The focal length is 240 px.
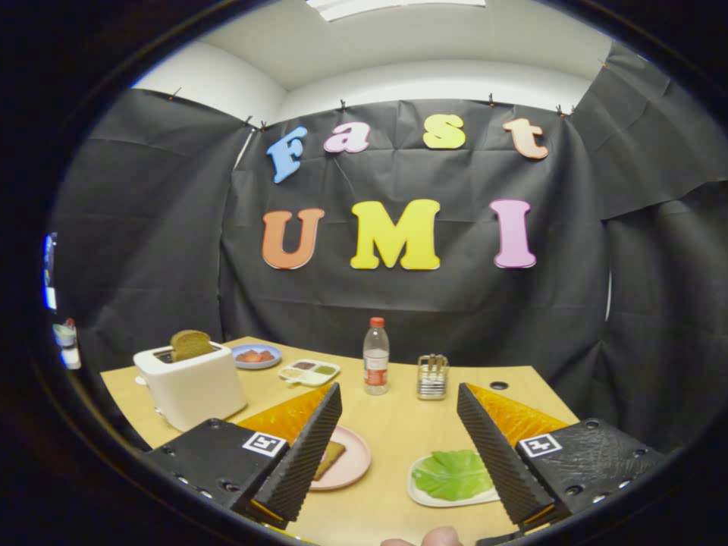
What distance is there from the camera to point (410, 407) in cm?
47.2

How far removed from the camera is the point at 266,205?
1.144 m

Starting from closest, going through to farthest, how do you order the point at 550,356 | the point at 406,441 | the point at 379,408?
1. the point at 406,441
2. the point at 379,408
3. the point at 550,356

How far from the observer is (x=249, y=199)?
115.1cm

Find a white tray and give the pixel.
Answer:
(422,497)

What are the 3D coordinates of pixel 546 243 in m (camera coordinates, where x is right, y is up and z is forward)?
(0.714, 0.144, 0.767)

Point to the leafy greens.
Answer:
(453, 474)

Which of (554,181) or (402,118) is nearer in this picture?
(554,181)

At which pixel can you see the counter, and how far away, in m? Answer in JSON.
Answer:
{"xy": [403, 425], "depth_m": 0.393}

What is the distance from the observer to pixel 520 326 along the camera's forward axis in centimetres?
78.9

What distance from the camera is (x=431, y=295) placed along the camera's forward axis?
90.0 centimetres

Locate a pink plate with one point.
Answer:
(353,462)

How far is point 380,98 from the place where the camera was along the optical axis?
3.369 ft

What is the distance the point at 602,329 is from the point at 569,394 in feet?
1.202

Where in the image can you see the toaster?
(191, 387)

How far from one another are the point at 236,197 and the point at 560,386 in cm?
191.5

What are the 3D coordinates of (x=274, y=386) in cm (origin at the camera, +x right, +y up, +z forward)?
(-25.8, -34.3, 56.4)

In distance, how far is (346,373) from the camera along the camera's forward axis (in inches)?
27.83

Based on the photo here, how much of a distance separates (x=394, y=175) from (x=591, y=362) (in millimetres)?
1269

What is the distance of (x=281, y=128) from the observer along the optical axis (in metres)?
1.187

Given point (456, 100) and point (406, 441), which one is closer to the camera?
point (406, 441)

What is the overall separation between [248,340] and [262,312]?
0.567 feet
